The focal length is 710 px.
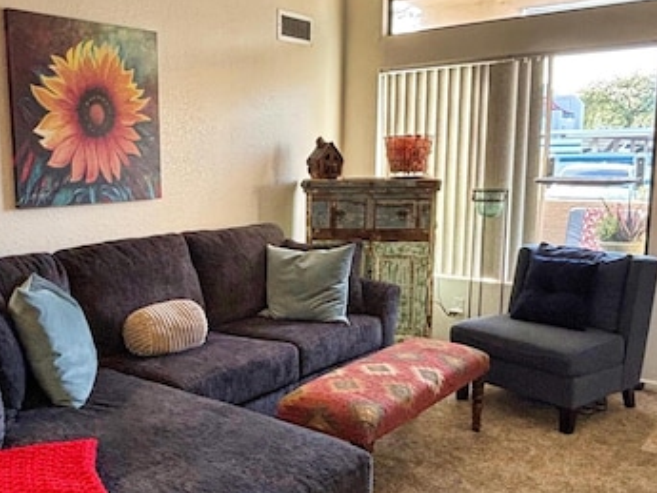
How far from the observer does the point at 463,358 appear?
10.6 feet

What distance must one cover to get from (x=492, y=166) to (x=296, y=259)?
155 cm

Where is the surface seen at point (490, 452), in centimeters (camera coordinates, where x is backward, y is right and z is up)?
(-322, 69, -90)

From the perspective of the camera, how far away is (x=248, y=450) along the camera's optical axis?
201 cm

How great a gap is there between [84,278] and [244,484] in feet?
5.03

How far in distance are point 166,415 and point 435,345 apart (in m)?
1.51

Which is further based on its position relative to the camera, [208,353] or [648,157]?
[648,157]

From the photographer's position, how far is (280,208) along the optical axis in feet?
15.4

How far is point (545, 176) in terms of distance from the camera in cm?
450

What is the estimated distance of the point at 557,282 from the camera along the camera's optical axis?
3.87m

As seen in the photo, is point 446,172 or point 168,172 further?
point 446,172

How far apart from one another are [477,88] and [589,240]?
115 centimetres

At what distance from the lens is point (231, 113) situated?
418cm

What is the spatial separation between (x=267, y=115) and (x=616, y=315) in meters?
2.25

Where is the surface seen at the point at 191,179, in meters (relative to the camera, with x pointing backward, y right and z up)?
(-3.93, -0.77, 0.37)

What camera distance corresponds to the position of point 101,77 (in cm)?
330

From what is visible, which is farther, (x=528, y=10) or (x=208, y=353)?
(x=528, y=10)

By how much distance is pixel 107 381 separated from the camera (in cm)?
257

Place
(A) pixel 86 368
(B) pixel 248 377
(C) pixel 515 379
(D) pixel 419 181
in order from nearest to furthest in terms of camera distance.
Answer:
(A) pixel 86 368 < (B) pixel 248 377 < (C) pixel 515 379 < (D) pixel 419 181

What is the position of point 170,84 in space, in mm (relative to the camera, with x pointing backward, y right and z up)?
(-3726, -841, 858)

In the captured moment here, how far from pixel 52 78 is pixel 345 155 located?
2566mm

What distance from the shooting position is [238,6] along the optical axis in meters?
4.16

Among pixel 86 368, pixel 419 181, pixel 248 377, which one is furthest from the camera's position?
pixel 419 181
